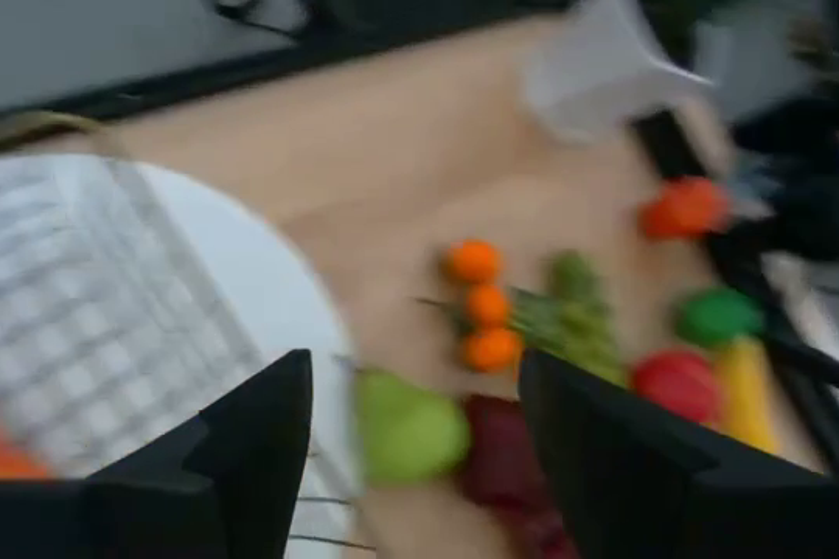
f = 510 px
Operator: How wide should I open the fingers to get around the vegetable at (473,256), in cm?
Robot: Roughly 4.5cm
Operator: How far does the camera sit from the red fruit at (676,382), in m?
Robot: Roughly 0.445m
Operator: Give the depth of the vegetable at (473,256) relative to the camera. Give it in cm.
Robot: Roughly 41.8cm
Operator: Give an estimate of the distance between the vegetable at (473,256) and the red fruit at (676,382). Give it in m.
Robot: Roughly 0.220m
